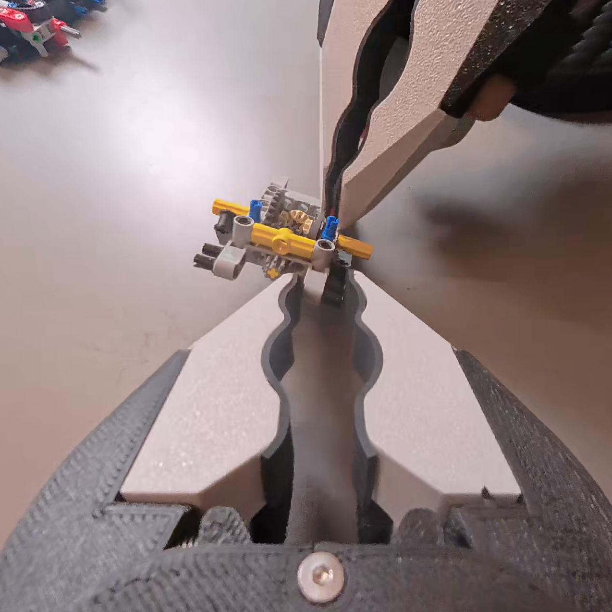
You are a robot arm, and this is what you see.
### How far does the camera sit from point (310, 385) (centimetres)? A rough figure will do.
17 cm

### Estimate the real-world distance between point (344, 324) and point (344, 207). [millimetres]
53 mm

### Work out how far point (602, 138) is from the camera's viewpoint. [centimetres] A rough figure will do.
21 cm

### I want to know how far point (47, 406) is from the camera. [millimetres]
175 mm

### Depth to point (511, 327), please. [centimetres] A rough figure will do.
17 cm

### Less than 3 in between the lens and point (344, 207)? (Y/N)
N

